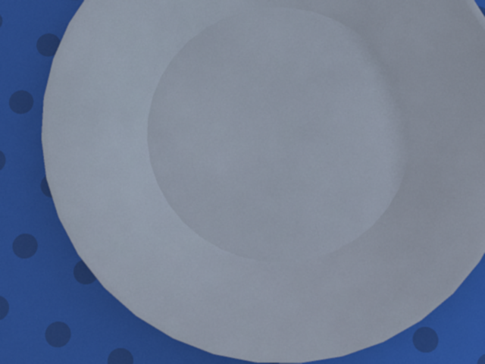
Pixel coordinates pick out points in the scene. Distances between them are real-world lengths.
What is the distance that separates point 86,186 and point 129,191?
0.065 ft

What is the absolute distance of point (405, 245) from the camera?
47.7 cm

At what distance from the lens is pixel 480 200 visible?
0.475 meters

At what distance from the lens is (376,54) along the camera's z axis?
503 millimetres

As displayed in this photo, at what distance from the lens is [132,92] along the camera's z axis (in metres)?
0.495

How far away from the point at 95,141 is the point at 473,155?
16.8 centimetres

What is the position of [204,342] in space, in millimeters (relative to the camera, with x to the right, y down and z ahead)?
(-16, 68, 458)

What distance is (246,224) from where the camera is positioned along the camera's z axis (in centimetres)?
48.6

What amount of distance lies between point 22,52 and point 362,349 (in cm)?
20.8

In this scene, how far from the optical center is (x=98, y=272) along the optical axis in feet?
1.524

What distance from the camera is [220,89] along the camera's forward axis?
0.499m

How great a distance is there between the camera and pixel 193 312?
46.5 centimetres

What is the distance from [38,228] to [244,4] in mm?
140

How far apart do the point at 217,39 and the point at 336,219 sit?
0.329 feet

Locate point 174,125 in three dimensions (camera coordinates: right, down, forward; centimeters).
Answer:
(-3.1, -2.6, 49.5)

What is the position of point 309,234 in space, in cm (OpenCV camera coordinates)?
(3.0, 2.4, 48.5)

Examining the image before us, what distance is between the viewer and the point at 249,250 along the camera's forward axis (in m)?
0.483

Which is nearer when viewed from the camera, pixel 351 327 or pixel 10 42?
pixel 351 327

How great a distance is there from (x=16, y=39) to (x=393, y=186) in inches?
7.40
